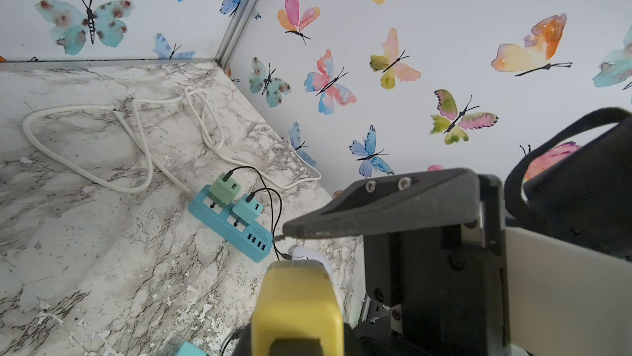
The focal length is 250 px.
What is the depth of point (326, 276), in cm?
8.7
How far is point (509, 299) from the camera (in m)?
0.11
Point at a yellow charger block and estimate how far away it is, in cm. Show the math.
Location: (296, 312)
Endpoints: (251, 336), (343, 335)
Apparent size = sqrt((343 - 251)^2 + (336 - 335)^2) = 92 px
True size: about 2.6 cm
Depth = focal length * true size / apparent size = 250 * 2.6 / 92 = 7.1 cm
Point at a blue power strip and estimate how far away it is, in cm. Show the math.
Location: (251, 237)
Endpoints: (196, 195), (269, 252)
Apparent size = sqrt((269 - 196)^2 + (252 - 195)^2) = 93 px
True size: about 15.9 cm
Depth = focal length * true size / apparent size = 250 * 15.9 / 93 = 42.7 cm
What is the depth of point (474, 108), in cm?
58.0
